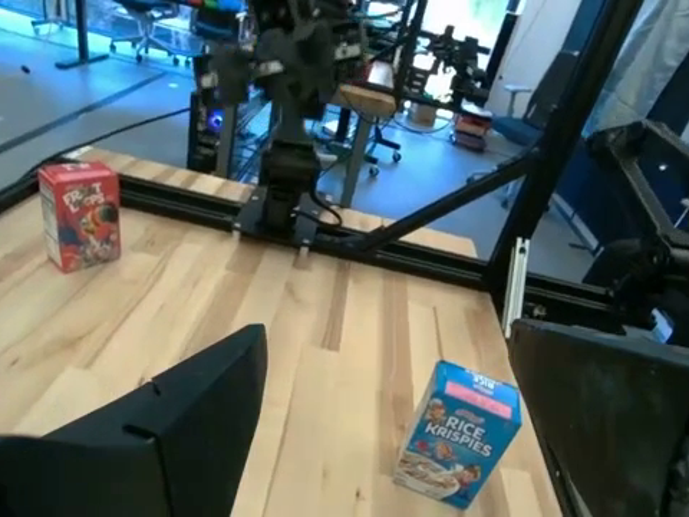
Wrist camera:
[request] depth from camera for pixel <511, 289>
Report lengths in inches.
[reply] About 28.3 in.
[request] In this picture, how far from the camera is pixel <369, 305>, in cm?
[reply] Pixel <369, 305> sits about 67.9 cm away.
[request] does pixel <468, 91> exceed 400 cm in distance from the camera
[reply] Nope.
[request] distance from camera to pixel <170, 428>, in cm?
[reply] Its depth is about 6.1 cm.
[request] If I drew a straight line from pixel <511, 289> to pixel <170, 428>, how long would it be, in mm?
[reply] Just about 717 mm.
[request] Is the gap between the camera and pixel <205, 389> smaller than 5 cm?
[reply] Nope.
